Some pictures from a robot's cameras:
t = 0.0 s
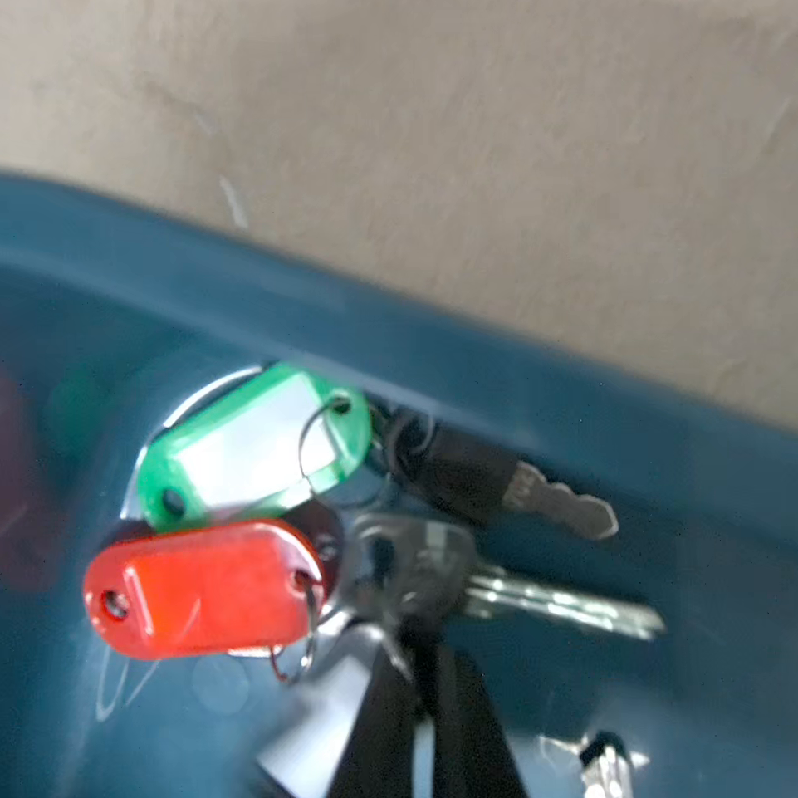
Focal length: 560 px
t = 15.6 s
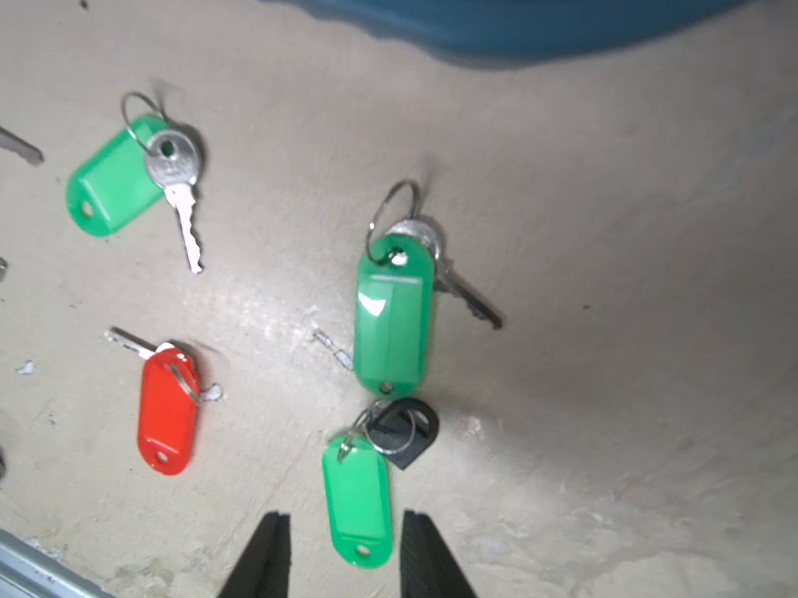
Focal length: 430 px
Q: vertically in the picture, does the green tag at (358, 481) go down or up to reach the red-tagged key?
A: up
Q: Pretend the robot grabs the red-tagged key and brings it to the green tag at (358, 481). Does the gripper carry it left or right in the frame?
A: right
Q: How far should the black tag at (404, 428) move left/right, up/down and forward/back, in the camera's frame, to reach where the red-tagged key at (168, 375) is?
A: left by 8.0 centimetres / up by 1.3 centimetres / forward by 1.3 centimetres
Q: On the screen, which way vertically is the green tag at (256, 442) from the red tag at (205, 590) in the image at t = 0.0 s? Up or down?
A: up
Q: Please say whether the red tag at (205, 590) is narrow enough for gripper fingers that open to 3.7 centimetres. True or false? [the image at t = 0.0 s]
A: true
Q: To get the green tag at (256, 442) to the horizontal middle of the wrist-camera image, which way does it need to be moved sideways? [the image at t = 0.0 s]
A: right
